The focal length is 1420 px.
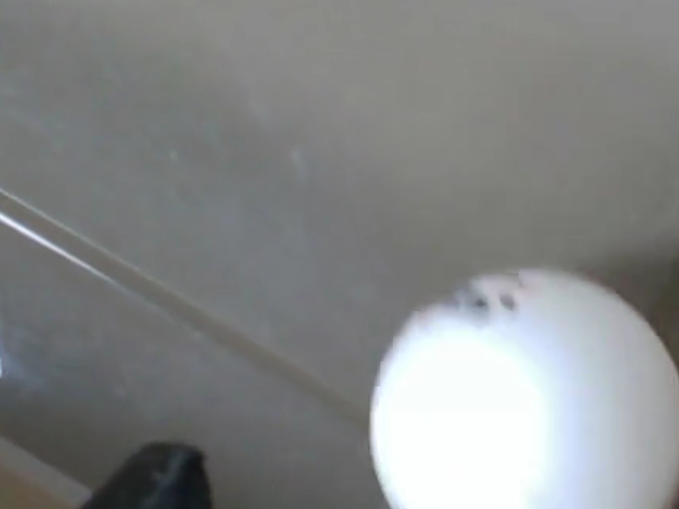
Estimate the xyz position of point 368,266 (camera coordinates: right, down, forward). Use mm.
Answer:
(4, 2, 213)

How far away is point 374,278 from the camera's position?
0.698ft

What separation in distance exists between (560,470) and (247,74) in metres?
0.083

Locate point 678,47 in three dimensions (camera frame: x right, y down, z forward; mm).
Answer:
(49, -30, 201)

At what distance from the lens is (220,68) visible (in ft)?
0.713

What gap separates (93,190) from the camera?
223 mm

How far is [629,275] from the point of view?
0.204 meters

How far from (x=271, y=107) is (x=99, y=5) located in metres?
0.032

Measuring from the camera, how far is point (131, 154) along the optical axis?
221 millimetres

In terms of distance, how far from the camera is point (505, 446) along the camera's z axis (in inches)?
6.52

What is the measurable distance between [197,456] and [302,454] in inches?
3.94

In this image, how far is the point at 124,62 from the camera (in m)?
0.221

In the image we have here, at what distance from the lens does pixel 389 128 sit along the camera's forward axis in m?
0.212

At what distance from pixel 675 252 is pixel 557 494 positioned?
5.2 centimetres

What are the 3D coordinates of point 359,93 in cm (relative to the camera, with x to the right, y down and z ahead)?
(0.3, -2.4, 21.2)

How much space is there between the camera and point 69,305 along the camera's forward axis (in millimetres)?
224

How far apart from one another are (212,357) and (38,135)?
4.4 cm

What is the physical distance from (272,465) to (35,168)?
0.059 m
